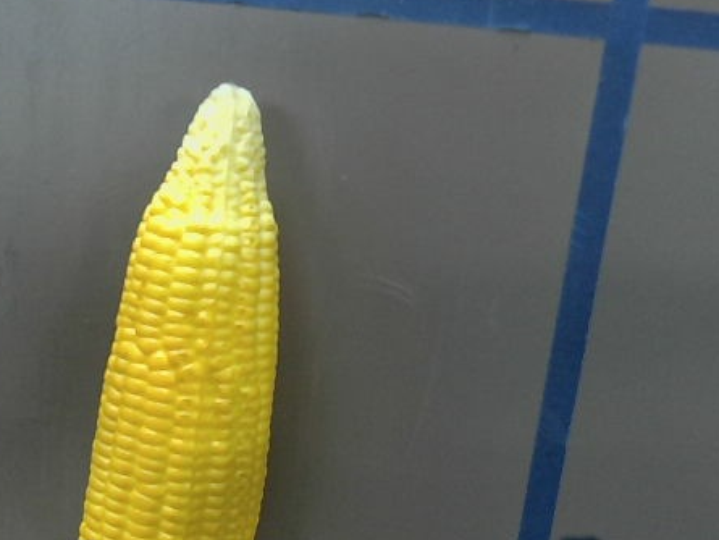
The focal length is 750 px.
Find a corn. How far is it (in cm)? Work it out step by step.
Location: (180, 451)
Endpoints: (107, 369), (271, 395)
Apparent size = sqrt((271 - 107)^2 + (395 - 369)^2) = 166 px
Real size: about 4.5 cm
Distance from the camera = focal length * real size / apparent size = 750 * 4.5 / 166 = 20.3 cm
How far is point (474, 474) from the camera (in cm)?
23.3
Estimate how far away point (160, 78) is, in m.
0.22
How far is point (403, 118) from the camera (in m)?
0.22
